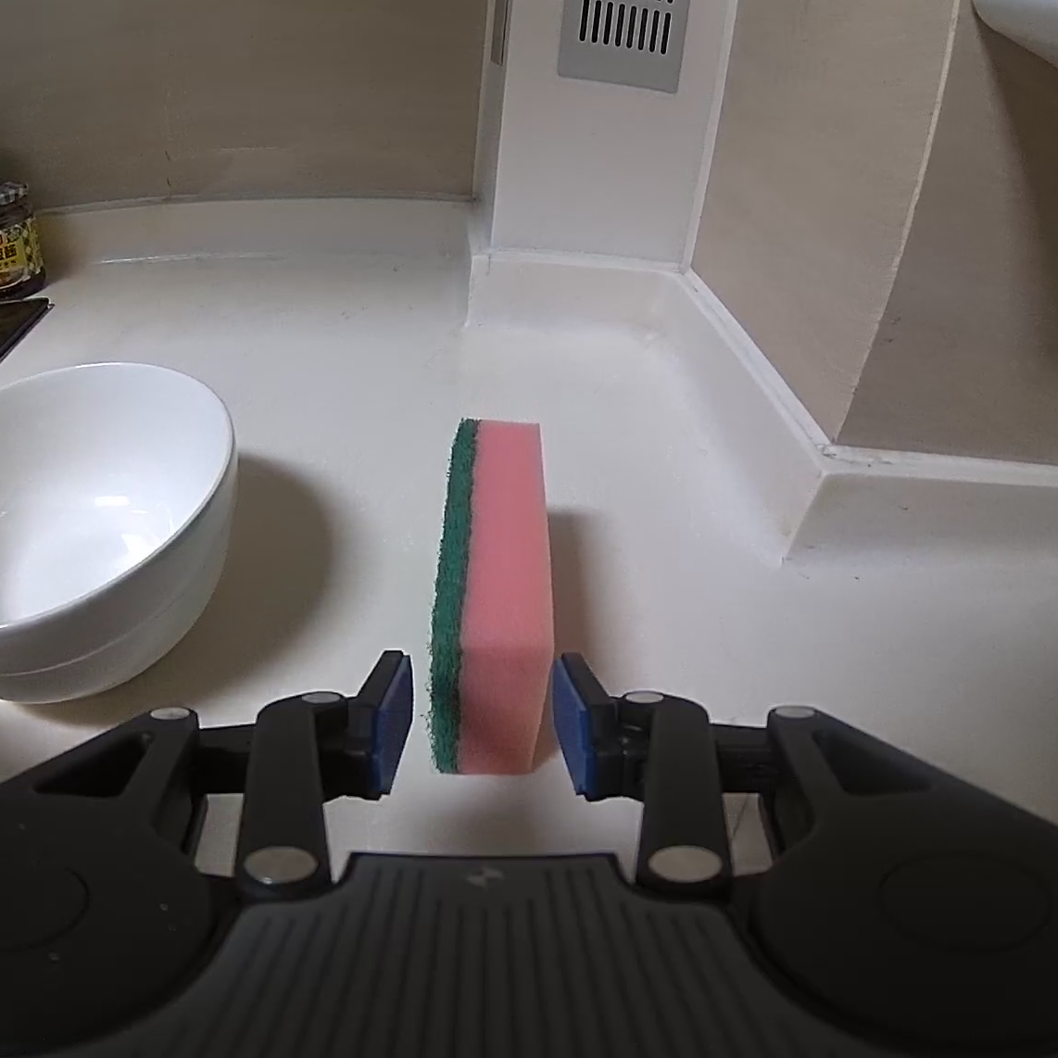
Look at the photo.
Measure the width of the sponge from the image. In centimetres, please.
3.3 centimeters
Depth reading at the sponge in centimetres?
19.3 centimeters
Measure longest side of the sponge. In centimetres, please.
12.5 centimeters
